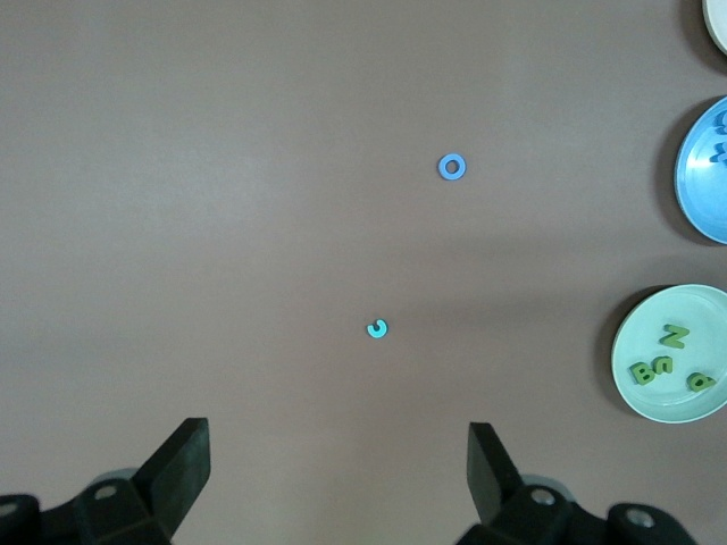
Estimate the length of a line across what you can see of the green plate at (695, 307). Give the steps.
Real size ≈ 19.0 cm
Edges: (669, 288), (669, 422)
Apparent size = 422 - 288 = 134 px
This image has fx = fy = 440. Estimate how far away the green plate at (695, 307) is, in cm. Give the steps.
Depth = focal length · real size / apparent size = 440 · 19.0 / 134 = 62.4 cm
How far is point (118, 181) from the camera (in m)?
0.553
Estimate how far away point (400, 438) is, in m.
0.625
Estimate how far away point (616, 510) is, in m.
0.100
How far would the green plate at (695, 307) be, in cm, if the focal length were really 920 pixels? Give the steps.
Depth = focal length · real size / apparent size = 920 · 19.0 / 134 = 130.4 cm
